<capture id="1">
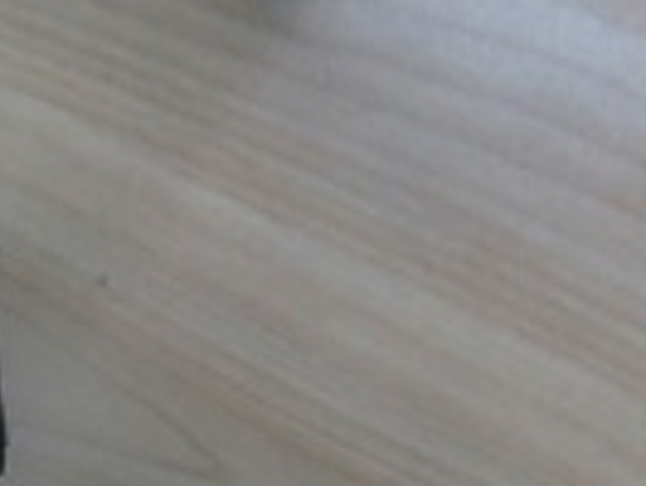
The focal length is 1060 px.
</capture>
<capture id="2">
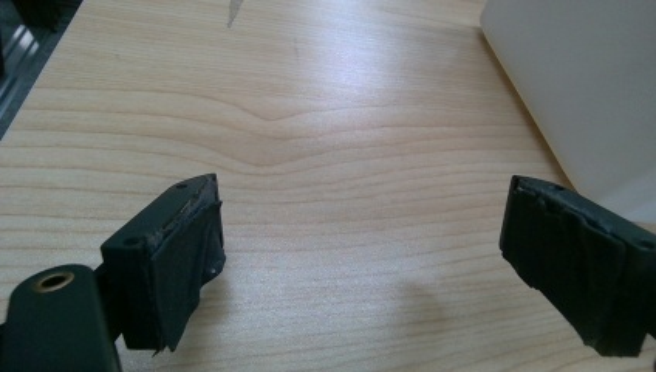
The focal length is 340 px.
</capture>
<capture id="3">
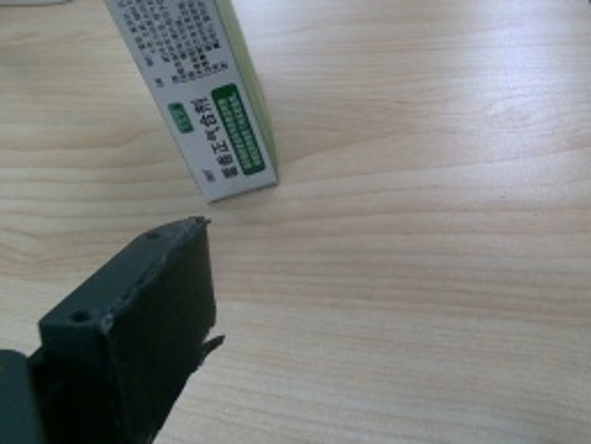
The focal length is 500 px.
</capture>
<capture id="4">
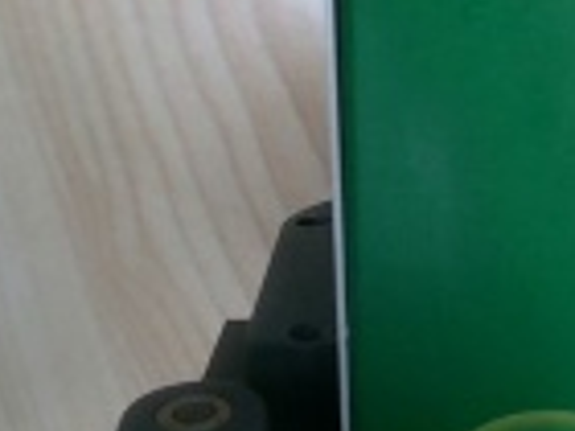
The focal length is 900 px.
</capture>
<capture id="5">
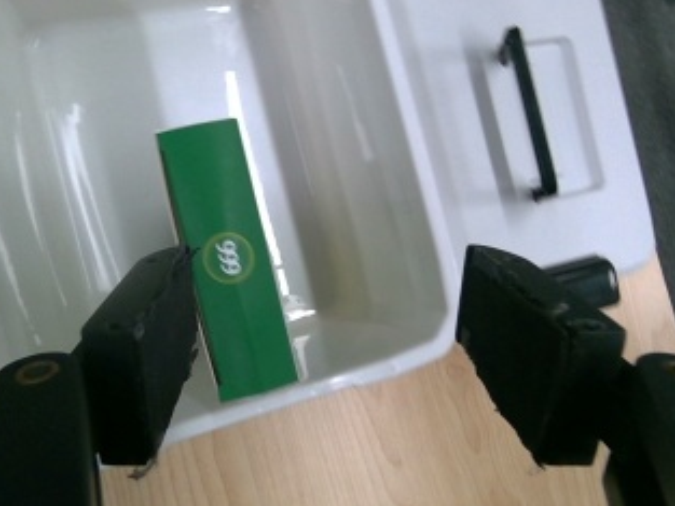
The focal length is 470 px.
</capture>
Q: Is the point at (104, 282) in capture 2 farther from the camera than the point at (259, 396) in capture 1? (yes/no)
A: no
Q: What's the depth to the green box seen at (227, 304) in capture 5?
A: ~14.9 cm
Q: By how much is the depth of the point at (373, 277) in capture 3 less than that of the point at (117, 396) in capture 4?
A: 10.1 cm
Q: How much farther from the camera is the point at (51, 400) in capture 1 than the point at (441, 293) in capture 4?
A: 13.6 cm
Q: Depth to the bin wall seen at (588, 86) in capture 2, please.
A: ~14.1 cm
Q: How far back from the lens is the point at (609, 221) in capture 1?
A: ~21.1 cm
